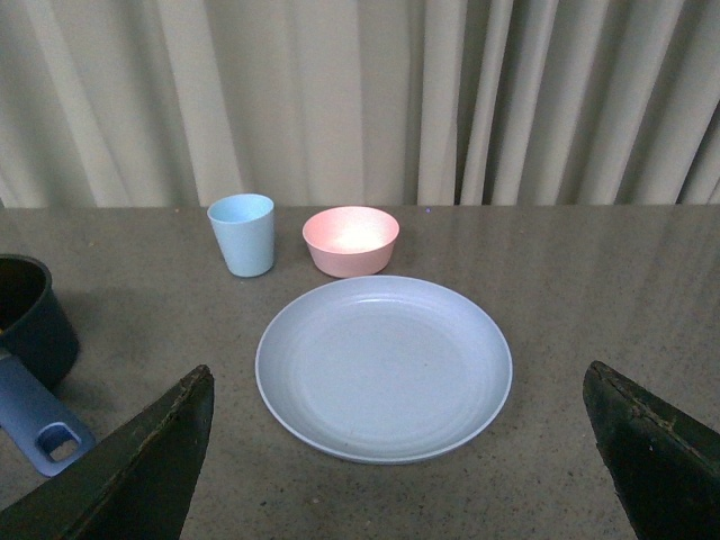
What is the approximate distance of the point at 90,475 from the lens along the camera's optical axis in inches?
2.61

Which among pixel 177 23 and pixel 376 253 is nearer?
pixel 376 253

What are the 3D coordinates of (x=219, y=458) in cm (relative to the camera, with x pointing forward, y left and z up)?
(34.7, 10.9, -14.3)

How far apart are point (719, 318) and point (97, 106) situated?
0.839 meters

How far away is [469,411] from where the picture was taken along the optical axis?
14.53 inches

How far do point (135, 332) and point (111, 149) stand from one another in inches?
14.10

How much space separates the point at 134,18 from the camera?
0.602m

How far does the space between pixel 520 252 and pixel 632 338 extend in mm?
186

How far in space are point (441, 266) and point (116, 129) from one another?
523mm

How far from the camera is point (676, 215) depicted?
27.25 inches

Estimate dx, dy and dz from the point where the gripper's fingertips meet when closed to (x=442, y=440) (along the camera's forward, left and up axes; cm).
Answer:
(24.8, -5.6, -10.6)

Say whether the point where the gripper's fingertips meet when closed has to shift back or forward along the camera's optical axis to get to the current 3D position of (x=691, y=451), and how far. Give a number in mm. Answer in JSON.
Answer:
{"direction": "back", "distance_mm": 30}

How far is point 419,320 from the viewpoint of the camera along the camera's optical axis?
0.468m

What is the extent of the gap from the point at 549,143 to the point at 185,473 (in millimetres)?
706

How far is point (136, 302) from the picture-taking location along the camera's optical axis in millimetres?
523

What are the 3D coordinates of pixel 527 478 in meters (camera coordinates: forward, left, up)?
(0.329, -0.123, -0.150)

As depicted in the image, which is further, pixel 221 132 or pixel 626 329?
pixel 221 132

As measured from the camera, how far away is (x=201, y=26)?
57.4cm

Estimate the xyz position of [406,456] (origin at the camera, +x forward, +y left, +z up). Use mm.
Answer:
(339, -35, -137)

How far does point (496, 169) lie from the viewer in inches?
27.36

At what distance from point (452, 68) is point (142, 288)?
48.3 centimetres

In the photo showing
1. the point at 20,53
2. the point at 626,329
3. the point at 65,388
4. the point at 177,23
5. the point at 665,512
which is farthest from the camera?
the point at 20,53

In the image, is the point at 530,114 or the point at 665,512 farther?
the point at 530,114

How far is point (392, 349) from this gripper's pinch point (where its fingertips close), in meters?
0.340

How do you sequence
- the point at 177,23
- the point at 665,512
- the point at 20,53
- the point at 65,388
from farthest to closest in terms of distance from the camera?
the point at 20,53 → the point at 177,23 → the point at 65,388 → the point at 665,512

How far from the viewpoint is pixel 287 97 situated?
651 mm

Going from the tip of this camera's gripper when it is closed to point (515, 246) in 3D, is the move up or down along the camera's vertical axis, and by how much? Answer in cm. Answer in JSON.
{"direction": "up", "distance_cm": 6.1}
